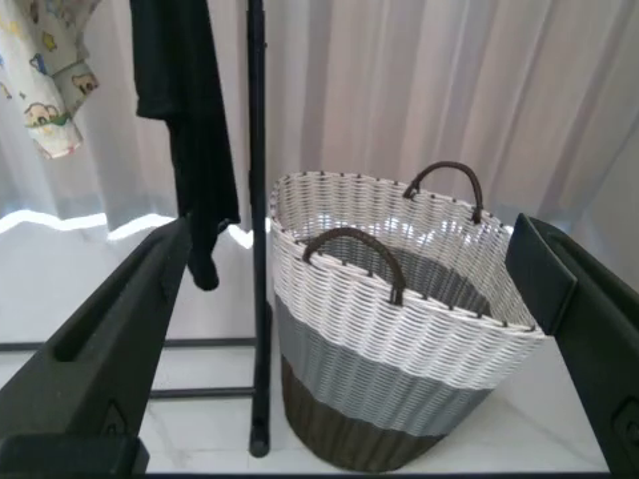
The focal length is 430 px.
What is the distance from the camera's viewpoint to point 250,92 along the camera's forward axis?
2.058 ft

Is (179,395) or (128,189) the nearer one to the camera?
(179,395)

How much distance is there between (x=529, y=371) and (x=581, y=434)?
6.56 inches

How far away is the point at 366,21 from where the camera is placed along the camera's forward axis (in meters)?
1.117

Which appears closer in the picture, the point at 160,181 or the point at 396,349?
the point at 396,349

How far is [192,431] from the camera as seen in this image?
34.16 inches

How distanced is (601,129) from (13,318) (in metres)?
1.713

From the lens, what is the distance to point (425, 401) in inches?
25.86

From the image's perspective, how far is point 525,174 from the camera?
1408mm

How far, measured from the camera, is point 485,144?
4.393 feet

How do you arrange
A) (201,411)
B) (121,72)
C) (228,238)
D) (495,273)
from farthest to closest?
(228,238) > (121,72) > (201,411) > (495,273)

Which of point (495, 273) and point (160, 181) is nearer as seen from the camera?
point (495, 273)

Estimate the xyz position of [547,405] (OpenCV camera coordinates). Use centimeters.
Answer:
(51.8, 37.6, 97.3)

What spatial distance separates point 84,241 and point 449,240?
1.050m

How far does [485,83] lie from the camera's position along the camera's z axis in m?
1.230

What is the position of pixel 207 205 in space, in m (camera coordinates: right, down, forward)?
(-0.169, -0.052, 0.648)

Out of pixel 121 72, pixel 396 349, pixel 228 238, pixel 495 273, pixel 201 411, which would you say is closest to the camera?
pixel 396 349

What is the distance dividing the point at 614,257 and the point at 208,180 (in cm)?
117.2

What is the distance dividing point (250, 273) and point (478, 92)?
842 mm

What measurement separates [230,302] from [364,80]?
71.5 centimetres

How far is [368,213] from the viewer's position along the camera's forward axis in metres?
0.885

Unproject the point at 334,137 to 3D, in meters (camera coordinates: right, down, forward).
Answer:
(0.046, -0.311, 1.311)

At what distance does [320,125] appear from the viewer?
1.279 metres
